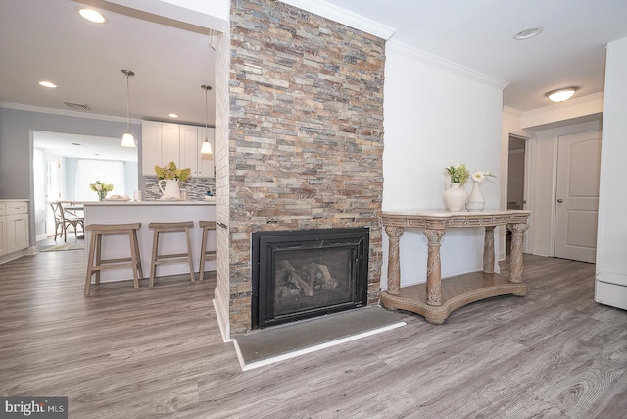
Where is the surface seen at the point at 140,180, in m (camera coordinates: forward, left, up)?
(5.38, 3.45, 0.59)

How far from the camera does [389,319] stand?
2.21 meters

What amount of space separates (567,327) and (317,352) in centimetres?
203

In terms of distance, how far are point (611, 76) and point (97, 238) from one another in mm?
5575

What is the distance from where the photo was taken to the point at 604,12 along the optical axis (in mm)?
2188

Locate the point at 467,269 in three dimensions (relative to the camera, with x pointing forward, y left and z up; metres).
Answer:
(3.36, -1.92, -0.74)

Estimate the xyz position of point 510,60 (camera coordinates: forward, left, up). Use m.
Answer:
(2.98, -2.18, 1.65)

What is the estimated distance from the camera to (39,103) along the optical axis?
448cm

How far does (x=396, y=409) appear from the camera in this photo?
4.34 ft

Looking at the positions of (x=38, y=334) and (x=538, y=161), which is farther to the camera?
(x=538, y=161)

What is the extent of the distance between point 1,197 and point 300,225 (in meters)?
5.62

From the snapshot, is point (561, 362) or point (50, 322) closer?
point (561, 362)

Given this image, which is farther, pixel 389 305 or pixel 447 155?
pixel 447 155

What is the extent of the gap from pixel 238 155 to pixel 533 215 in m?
5.56

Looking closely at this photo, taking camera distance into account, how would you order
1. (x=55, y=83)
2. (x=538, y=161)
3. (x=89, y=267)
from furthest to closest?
(x=538, y=161) → (x=55, y=83) → (x=89, y=267)

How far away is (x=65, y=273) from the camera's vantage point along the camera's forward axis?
141 inches

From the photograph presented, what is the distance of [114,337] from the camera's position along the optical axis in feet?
6.42

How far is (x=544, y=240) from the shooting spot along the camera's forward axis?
191 inches

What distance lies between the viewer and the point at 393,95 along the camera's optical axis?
2670 millimetres

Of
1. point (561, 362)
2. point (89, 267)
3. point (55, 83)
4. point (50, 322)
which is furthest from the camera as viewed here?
point (55, 83)

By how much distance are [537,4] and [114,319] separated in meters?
4.24

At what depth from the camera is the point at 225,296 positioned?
2.05 meters

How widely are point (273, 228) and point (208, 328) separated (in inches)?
37.8
